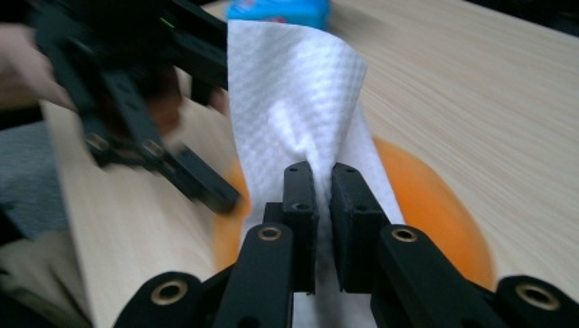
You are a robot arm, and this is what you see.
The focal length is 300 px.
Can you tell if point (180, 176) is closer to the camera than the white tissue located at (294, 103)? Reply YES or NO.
NO.

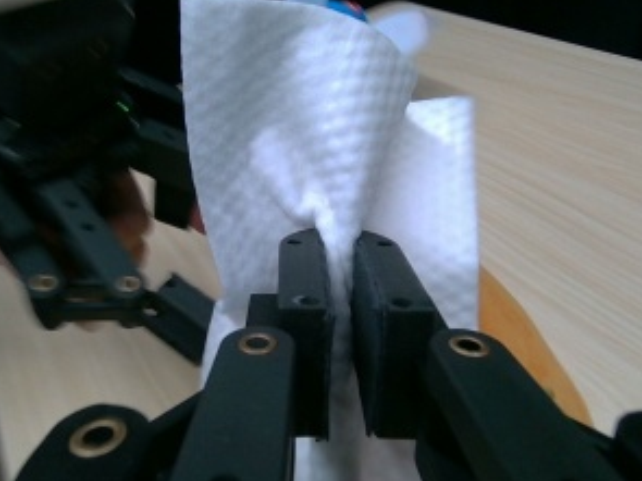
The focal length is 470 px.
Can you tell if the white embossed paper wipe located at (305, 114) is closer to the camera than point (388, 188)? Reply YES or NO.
YES.

